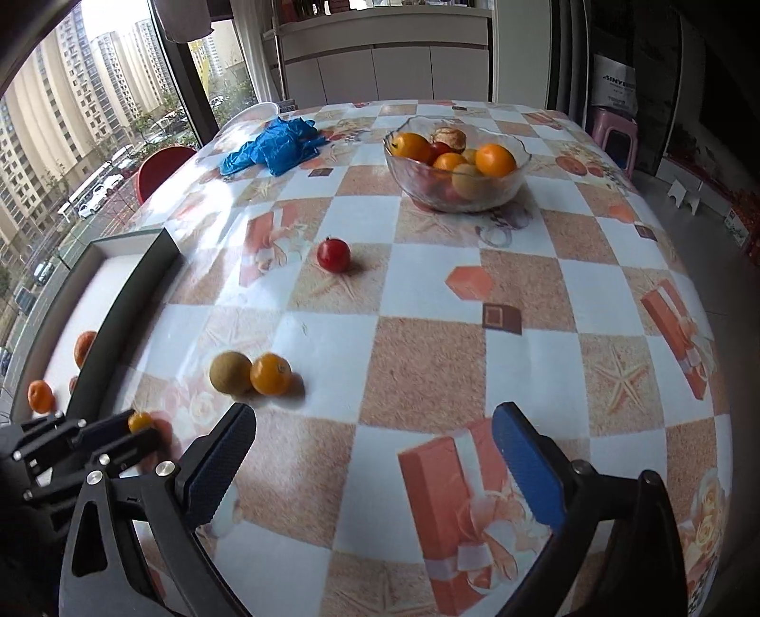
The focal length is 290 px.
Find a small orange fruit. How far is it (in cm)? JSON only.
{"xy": [270, 371], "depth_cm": 14.2}
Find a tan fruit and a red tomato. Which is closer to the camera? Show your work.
Tan fruit: at (231, 367), depth ≈ 14.3 cm
Red tomato: at (333, 253), depth ≈ 18.6 cm
Comparison: 14.3 < 18.6
Closer: tan fruit
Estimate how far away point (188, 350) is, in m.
0.18
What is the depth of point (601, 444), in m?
0.11
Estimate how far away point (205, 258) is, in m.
0.23
